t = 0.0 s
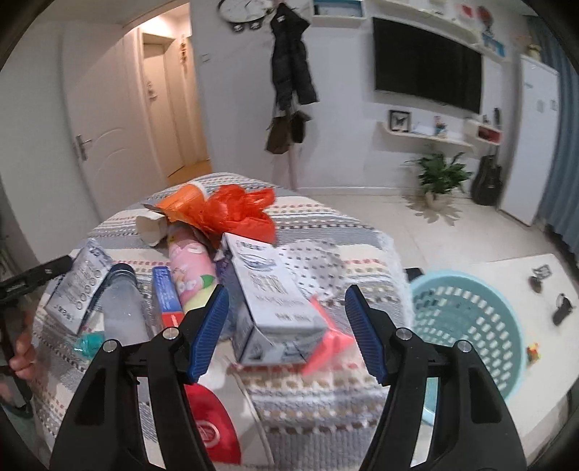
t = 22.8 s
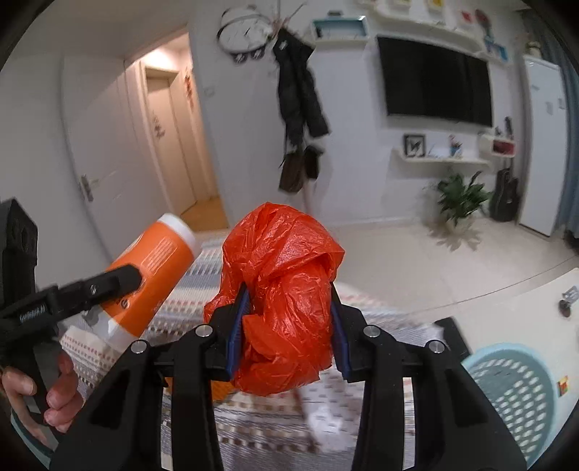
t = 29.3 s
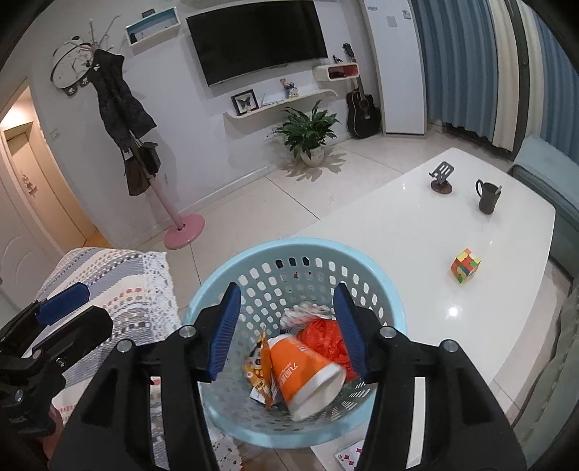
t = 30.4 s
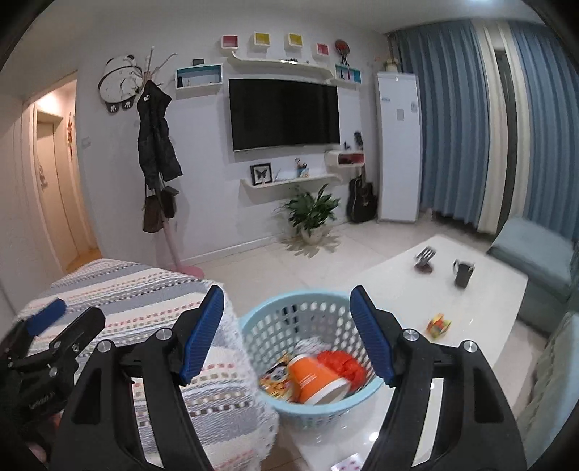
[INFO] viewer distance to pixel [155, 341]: 65 millimetres
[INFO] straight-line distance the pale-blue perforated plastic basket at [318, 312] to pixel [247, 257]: 1560 millimetres
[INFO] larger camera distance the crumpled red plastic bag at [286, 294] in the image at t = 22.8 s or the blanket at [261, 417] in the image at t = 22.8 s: the blanket
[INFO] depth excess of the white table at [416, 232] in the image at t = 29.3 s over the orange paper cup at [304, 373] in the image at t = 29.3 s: 346 millimetres
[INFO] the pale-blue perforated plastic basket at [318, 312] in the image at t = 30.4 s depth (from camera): 461 millimetres
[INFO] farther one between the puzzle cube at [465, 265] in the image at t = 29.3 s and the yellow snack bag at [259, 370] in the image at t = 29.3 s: the puzzle cube
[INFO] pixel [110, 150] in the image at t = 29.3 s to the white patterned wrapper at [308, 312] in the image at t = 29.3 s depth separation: 795 millimetres
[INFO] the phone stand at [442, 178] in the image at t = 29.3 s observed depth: 662 millimetres
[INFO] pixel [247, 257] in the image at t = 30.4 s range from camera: 1960 millimetres
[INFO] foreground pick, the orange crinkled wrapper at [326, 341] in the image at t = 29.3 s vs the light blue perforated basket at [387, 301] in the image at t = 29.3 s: the light blue perforated basket
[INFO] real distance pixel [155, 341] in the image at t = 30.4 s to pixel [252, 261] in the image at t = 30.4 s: 1860 millimetres
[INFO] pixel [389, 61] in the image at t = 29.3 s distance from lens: 1460 millimetres
